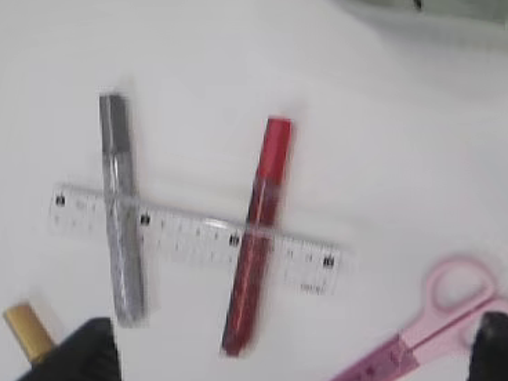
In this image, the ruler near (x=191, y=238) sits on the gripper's left.
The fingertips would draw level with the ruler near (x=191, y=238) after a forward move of 211 millimeters.
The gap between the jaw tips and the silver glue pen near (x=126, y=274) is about 256 millimeters.
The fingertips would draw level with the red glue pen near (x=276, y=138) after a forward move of 224 millimeters.
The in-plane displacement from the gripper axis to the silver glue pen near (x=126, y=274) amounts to 84 millimeters to the left and 115 millimeters down.
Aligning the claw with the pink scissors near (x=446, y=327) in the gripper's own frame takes 79 millimeters to the right and 124 millimeters down.
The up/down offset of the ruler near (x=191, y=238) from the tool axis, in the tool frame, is 93 millimeters down.
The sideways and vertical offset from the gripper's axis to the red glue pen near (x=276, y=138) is 3 millimeters to the left and 44 millimeters down.
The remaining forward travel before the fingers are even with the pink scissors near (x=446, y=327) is 173 millimeters.
